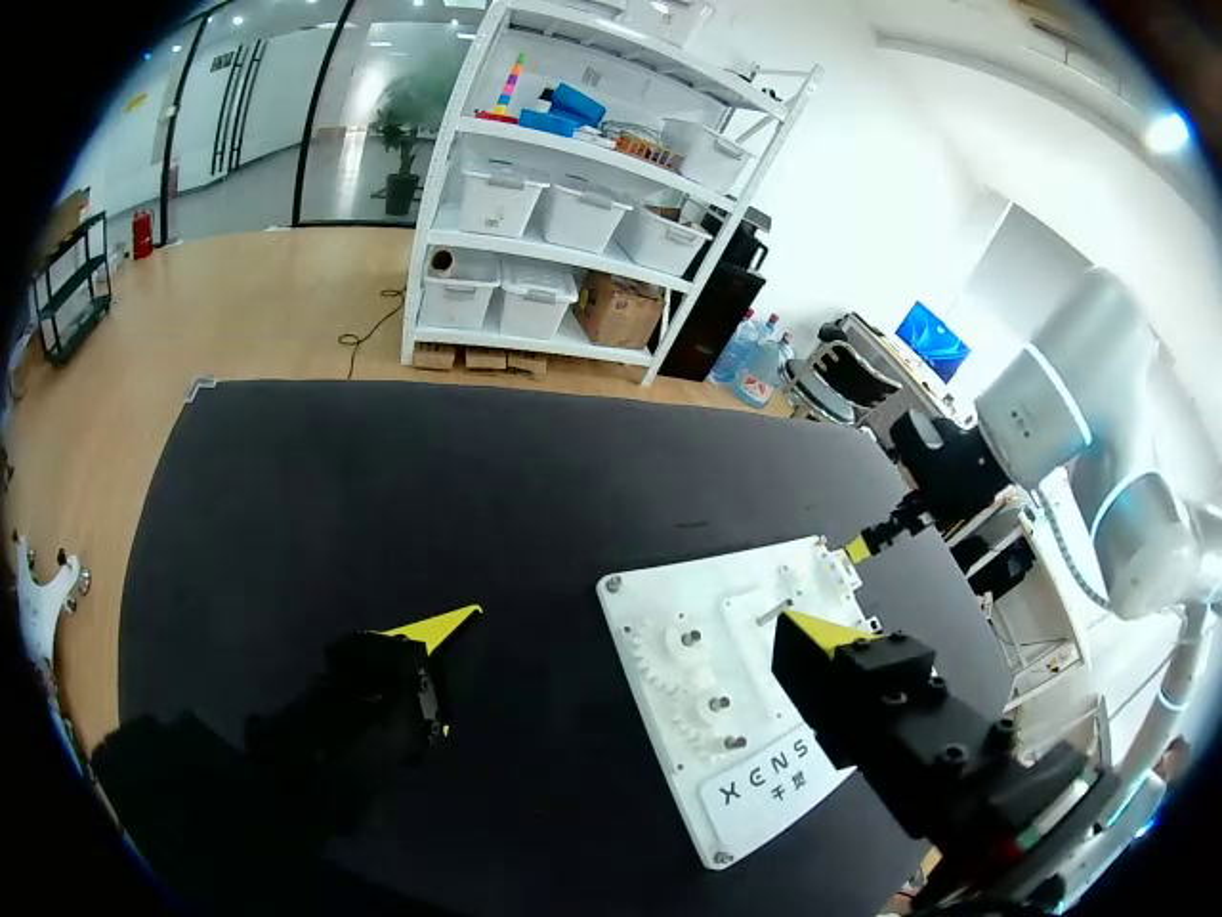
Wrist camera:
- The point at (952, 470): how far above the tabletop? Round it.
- 20 centimeters
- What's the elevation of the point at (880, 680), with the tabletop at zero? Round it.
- 22 centimeters
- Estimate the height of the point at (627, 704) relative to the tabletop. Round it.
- 0 centimeters
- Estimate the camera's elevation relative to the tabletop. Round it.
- 26 centimeters
